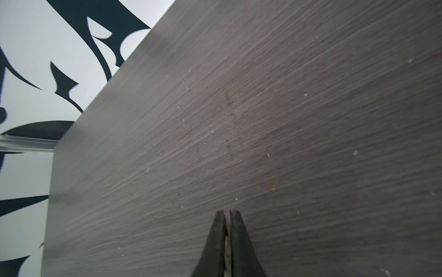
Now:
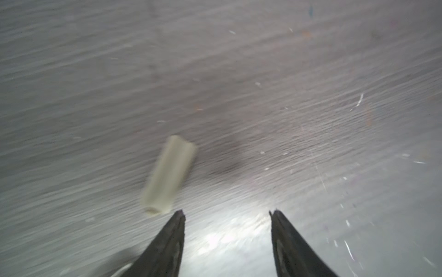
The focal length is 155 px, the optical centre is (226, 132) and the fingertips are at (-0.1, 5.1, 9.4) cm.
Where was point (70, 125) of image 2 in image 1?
[179, 196]
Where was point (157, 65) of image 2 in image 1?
[232, 144]
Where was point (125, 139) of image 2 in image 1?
[210, 213]
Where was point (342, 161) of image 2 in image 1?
out of view
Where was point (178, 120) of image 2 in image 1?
[252, 199]
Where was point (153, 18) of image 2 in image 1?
[228, 105]
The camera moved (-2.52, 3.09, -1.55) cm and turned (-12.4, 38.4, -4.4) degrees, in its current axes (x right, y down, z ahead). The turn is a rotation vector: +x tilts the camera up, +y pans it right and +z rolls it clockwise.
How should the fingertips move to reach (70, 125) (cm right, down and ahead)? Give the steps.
In image 1: (179, 196)
Lens distortion: small
Corrected for the turn = (179, 196) rotated by (12.4, -38.4, 4.4) degrees = (9, 175)
Shift in x = 9 - 70 = -61 px
Pixels from centre = 9 - 226 = -217 px
Depth = (focal length × move right - pixels from centre × move ahead) / shift = (155 × (-2.52) - (-217) × (-1.55)) / (-61) = (-390.6 - 336.35) / (-61) = -726.95 / (-61) = 11.9 cm
Right of the camera = (x - centre x) × depth / focal length = (70 - 226) × 11.9 / 155 = -12.0 cm
Down from the camera = (y - centre y) × depth / focal length = (125 - 132) × 11.9 / 155 = -0.5 cm
Offset = (right, down, depth) - fingertips = (-12.0, -0.5, 11.9) - (-0.1, 5.1, 9.4) = (-11.9, -5.6, 2.5) cm
Is that point where the fingertips would close? no
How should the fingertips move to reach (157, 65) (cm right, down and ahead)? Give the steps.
In image 1: (232, 144)
Lens distortion: small
Corrected for the turn = (232, 144) rotated by (12.4, -38.4, 4.4) degrees = (112, 103)
Shift in x = 112 - 157 = -45 px
Pixels from centre = 112 - 226 = -114 px
Depth = (focal length × move right - pixels from centre × move ahead) / shift = (155 × (-2.52) - (-114) × (-1.55)) / (-45) = (-390.6 - 176.7) / (-45) = -567.3 / (-45) = 12.6 cm
Right of the camera ≈ -5.6 cm
Down from the camera ≈ -5.1 cm
Offset = (right, down, depth) - fingertips = (-5.6, -5.1, 12.6) - (-0.1, 5.1, 9.4) = (-5.5, -10.2, 3.2) cm
Is that point where the fingertips would close? no
